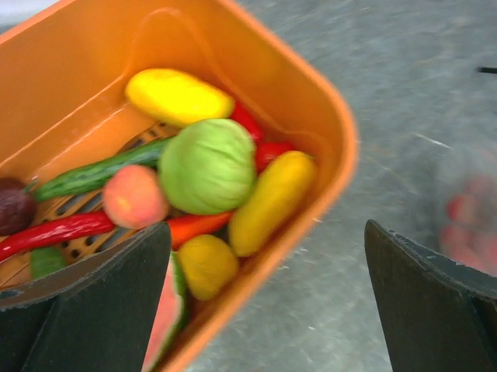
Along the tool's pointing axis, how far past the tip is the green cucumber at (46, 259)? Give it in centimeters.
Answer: Approximately 7 centimeters.
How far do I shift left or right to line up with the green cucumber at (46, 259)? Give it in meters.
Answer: That's 0.21 meters left.
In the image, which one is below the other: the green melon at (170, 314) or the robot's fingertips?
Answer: The green melon at (170, 314) appears below the robot's fingertips in the image.
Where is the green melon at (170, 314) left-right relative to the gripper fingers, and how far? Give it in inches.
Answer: For the green melon at (170, 314): 3 inches left.
